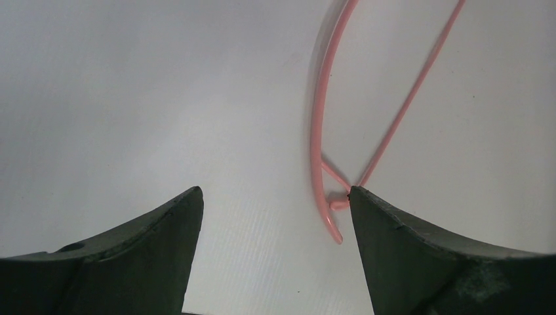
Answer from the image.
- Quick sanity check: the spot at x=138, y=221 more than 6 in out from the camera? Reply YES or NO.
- NO
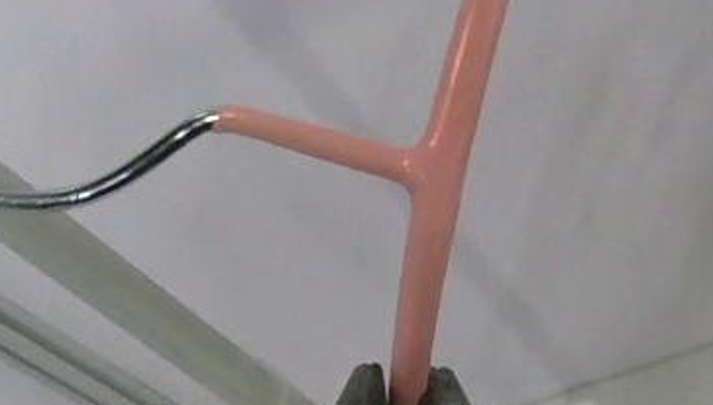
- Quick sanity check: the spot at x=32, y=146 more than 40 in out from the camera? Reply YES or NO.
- NO
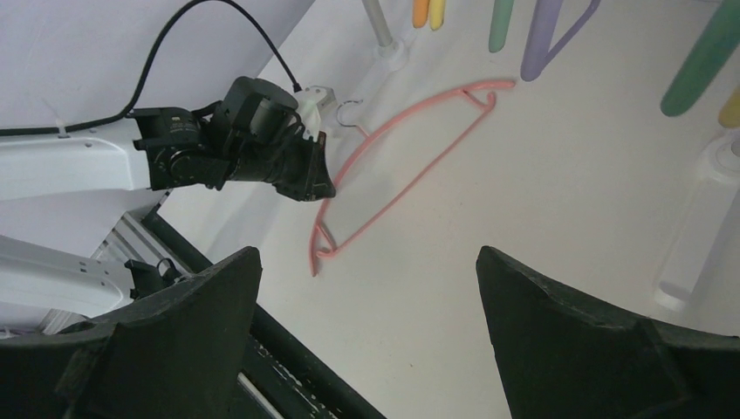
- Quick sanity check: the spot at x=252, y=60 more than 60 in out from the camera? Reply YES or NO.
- NO
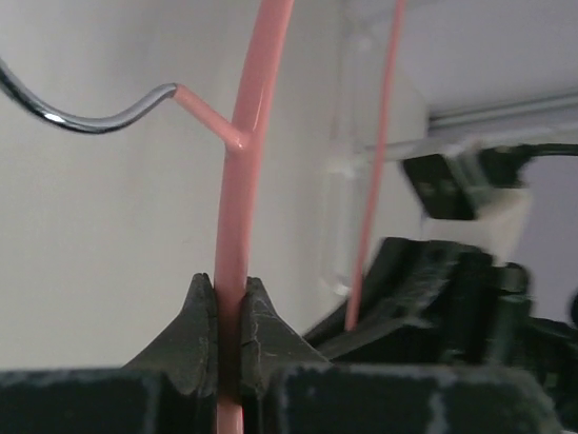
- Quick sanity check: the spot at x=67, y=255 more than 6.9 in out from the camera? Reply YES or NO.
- YES
